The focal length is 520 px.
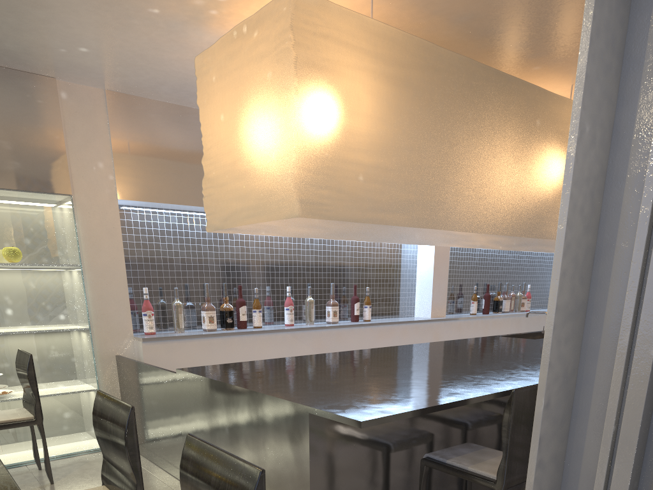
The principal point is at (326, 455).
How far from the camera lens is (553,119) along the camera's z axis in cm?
164

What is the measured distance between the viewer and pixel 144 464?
1.87 meters

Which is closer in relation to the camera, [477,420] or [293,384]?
[293,384]

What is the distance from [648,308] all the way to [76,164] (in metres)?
1.89

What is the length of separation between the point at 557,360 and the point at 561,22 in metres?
1.25

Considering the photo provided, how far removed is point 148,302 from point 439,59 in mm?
1271

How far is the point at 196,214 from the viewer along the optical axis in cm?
216

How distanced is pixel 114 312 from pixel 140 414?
0.40 m

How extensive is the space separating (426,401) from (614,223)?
567mm

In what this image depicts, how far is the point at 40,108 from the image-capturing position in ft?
5.39

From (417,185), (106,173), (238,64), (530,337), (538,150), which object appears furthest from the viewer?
(530,337)

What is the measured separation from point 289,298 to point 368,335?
0.46m

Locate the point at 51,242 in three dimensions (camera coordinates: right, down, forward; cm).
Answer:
(-91, -71, 175)

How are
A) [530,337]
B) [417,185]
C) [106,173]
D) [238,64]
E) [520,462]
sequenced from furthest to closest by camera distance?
[530,337], [106,173], [417,185], [238,64], [520,462]

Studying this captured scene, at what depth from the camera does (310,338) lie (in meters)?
2.42

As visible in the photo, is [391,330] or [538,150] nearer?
[538,150]

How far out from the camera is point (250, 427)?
127cm

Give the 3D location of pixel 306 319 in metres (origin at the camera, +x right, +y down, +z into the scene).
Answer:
(-0.10, -0.66, 2.53)

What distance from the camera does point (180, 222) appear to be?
2126 millimetres

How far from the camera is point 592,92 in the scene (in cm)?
51

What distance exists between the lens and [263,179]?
123 centimetres

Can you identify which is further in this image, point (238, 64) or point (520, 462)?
point (238, 64)

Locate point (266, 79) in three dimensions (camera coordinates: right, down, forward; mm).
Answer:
(-132, -823, 1147)
